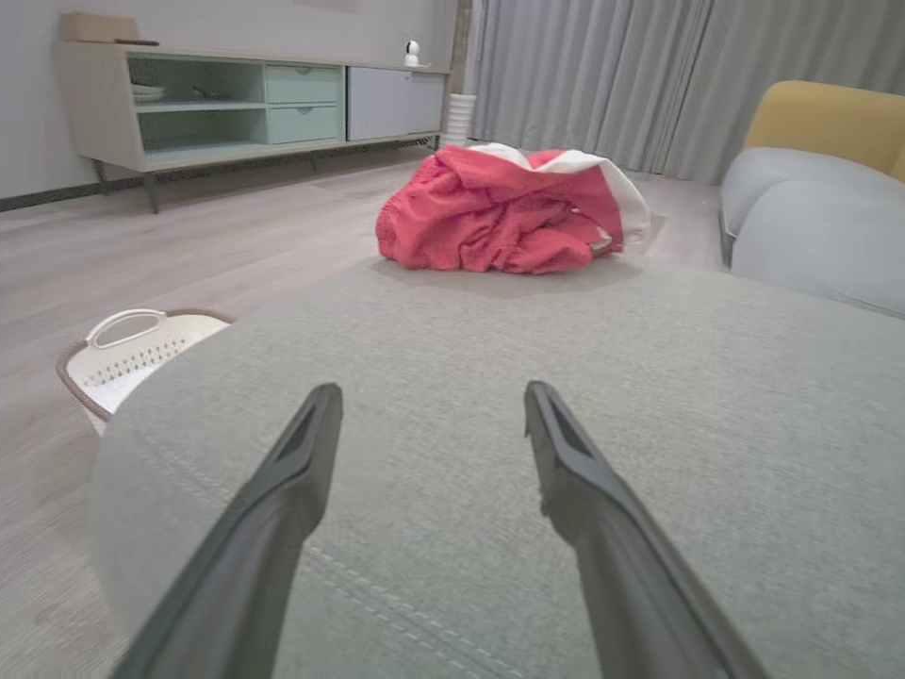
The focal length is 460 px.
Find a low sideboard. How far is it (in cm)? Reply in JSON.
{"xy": [242, 104], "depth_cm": 176.2}
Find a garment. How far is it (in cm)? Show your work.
Location: (501, 208)
Opposite edges: (384, 205), (620, 216)
Apparent size = sqrt((620 - 384)^2 + (216 - 205)^2) = 236 px
Real size ≈ 21.5 cm
Depth = focal length * real size / apparent size = 460 * 21.5 / 236 = 41.9 cm
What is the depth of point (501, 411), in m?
0.248
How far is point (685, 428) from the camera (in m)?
0.239
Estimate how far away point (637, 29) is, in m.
3.095
